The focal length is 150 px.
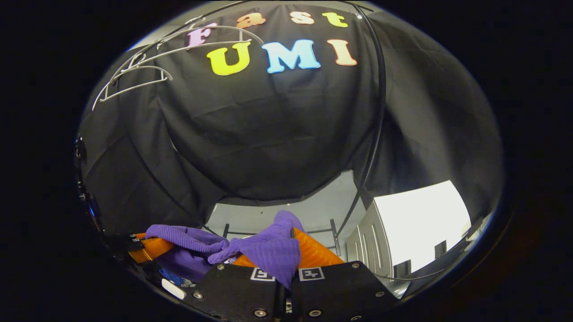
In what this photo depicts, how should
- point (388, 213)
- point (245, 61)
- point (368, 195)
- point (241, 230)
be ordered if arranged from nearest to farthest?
1. point (388, 213)
2. point (245, 61)
3. point (241, 230)
4. point (368, 195)

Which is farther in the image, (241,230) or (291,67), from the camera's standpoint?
(241,230)

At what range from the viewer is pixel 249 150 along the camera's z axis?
0.986 meters

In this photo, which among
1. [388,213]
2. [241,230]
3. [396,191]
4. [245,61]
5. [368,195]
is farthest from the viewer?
[368,195]

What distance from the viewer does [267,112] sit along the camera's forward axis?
0.875m

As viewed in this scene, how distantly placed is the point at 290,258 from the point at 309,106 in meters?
0.959

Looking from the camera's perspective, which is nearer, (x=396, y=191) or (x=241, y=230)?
(x=396, y=191)

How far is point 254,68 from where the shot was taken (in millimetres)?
727

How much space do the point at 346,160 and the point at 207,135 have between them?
1.167 metres

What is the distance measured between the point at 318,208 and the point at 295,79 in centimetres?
106.0

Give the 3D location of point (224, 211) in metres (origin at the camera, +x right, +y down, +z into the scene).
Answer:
(-0.539, 0.460, 1.091)

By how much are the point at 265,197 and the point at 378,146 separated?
1058 millimetres

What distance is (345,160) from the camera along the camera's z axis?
4.028 ft

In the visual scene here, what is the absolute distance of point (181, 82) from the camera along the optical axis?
677 millimetres

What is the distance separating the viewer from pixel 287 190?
115.1 cm

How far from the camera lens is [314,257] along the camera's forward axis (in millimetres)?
75

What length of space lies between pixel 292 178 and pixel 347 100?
792mm

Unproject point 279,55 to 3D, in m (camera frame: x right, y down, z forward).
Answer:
(-0.051, -0.804, 0.682)

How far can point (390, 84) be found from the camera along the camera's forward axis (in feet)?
2.079

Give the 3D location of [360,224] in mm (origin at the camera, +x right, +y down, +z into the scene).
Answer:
(339, 319, 557)

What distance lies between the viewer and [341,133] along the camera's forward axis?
3.356 feet

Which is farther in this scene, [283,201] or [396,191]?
[283,201]

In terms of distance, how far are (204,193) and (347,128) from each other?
131.7 cm
